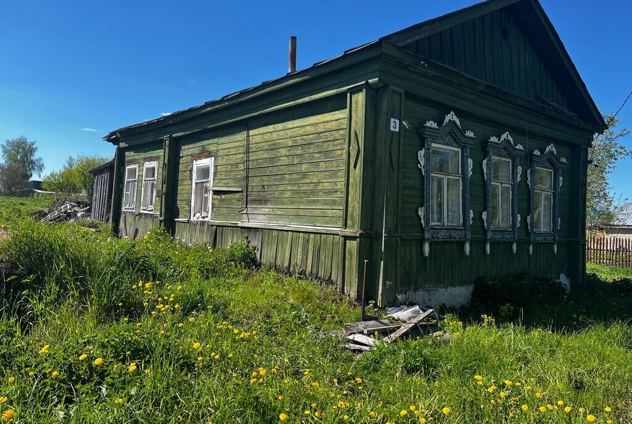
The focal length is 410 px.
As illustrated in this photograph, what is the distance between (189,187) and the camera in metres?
10.4

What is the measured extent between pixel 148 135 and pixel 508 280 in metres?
10.3

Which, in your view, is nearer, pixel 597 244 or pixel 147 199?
pixel 147 199

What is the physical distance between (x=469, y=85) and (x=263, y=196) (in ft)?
14.5

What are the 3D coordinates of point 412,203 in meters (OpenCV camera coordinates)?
(1.58, -0.14, 6.64)

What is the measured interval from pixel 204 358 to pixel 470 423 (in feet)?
7.14

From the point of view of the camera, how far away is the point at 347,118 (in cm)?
637

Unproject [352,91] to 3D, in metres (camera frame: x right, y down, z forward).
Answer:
(0.57, -1.89, 6.36)

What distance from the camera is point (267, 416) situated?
2.82 meters

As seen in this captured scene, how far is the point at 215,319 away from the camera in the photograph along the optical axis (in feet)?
15.3

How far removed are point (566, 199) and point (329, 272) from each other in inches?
276

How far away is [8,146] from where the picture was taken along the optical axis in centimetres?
6594

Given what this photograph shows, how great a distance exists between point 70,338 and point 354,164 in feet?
13.8

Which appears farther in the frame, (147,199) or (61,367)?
(147,199)

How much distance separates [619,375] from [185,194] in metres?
9.37

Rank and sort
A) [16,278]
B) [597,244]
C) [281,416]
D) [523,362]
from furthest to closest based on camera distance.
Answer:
[597,244], [16,278], [523,362], [281,416]

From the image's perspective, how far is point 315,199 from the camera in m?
7.00

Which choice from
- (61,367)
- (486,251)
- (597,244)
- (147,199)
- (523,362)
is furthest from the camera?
(597,244)

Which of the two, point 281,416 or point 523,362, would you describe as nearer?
point 281,416

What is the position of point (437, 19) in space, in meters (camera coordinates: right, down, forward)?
(2.01, -3.20, 6.74)

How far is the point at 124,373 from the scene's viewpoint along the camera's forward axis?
10.3 feet

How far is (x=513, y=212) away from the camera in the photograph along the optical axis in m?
8.45

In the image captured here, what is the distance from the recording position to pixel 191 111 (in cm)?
1012
